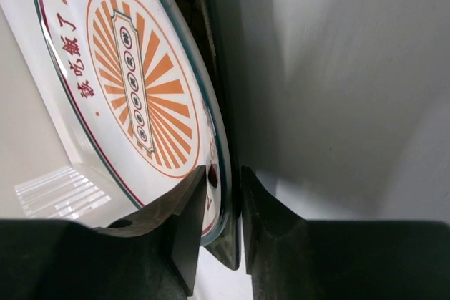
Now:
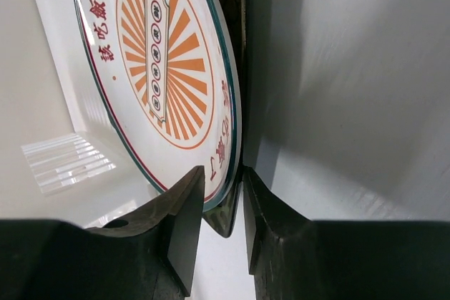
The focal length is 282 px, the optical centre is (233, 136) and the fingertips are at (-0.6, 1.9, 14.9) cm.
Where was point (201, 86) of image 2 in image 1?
[183, 110]
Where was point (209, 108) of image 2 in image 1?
[194, 132]
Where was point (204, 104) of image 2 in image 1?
[188, 128]
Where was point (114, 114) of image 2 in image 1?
[102, 151]
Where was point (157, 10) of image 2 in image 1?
[127, 36]
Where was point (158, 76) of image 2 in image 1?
[139, 106]
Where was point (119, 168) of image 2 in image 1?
[114, 200]
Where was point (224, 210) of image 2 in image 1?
[228, 239]
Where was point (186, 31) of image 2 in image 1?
[158, 53]
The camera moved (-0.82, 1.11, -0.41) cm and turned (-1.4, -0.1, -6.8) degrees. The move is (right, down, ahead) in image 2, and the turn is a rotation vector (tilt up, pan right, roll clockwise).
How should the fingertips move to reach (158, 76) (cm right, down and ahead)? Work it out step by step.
Same point in image 1: (139, 106)
Lens distortion: small
Corrected for the turn = (139, 106) rotated by (1.4, 0.1, 6.8) degrees = (144, 88)
Parallax in x = 144 - 158 = -14 px
Pixels from centre = 144 - 233 = -89 px
Depth = (focal length * move right - pixels from centre * move ahead) / parallax = (282 * (-0.82) - (-89) * (-0.41)) / (-14) = (-231.24 - 36.49) / (-14) = -267.73 / (-14) = 19.1 cm
Right of the camera = (x - centre x) * depth / focal length = (158 - 233) * 19.1 / 282 = -5.1 cm
Down from the camera = (y - centre y) * depth / focal length = (76 - 136) * 19.1 / 282 = -4.1 cm
Offset = (right, down, depth) - fingertips = (-5.1, -4.1, 19.1) - (-0.6, 1.9, 14.9) = (-4.5, -6.0, 4.2) cm
Would the fingertips close on that exact spot? no
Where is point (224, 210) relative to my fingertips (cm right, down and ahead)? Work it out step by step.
Same point in image 1: (228, 239)
Lens distortion: small
Corrected for the turn = (228, 239) rotated by (1.4, 0.1, 6.8) degrees = (217, 230)
Parallax in y = 230 - 210 = 20 px
Pixels from centre = 230 - 136 = 94 px
Depth = (focal length * move down - pixels from centre * move ahead) / parallax = (282 * 1.11 - 94 * (-0.41)) / 20 = (313.02 - (-38.54)) / 20 = 351.56 / 20 = 17.6 cm
Right of the camera = (x - centre x) * depth / focal length = (224 - 233) * 17.6 / 282 = -0.6 cm
Down from the camera = (y - centre y) * depth / focal length = (210 - 136) * 17.6 / 282 = 4.6 cm
Offset = (right, down, depth) - fingertips = (-0.6, 4.6, 17.6) - (-0.6, 1.9, 14.9) = (0.0, 2.7, 2.7) cm
Would the fingertips close on that exact spot? no
